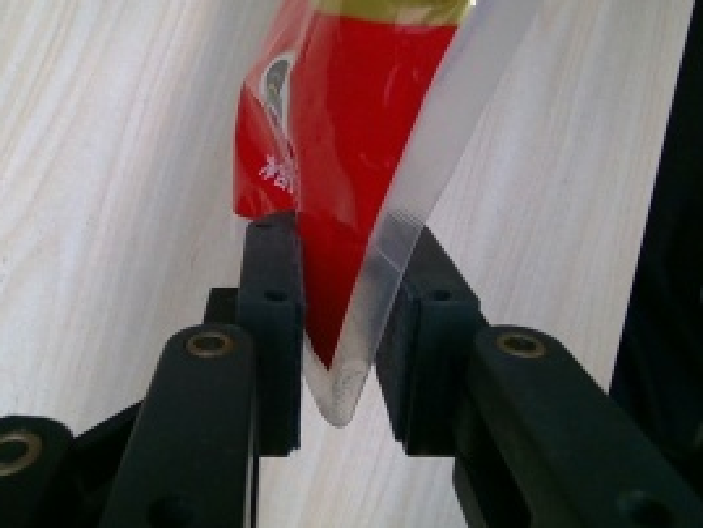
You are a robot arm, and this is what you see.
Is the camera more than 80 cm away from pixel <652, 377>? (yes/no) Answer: no
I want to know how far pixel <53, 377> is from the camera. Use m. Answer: 0.213 m.
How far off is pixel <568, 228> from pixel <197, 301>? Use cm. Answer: ~16.1 cm
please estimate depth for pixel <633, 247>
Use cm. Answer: I'd say 25.6 cm.
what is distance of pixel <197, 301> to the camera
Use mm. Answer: The camera is 226 mm from pixel <197, 301>.
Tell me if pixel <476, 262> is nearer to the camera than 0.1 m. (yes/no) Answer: no
